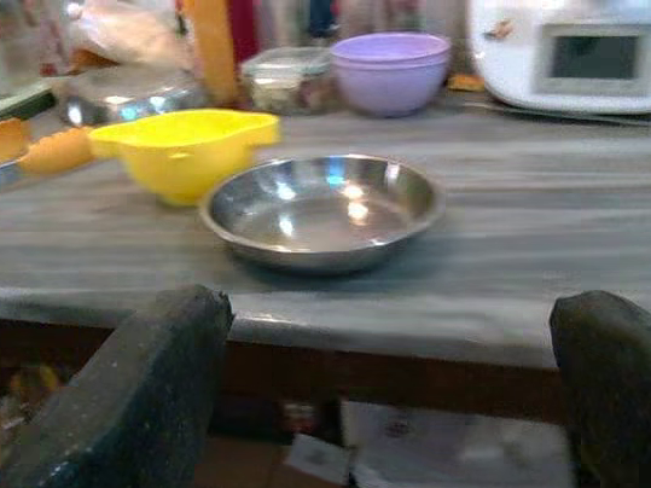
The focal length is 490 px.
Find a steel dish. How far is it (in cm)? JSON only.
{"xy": [317, 210], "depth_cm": 36.5}
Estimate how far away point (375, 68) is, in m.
0.56
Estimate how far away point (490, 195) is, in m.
0.41
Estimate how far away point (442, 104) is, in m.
0.67
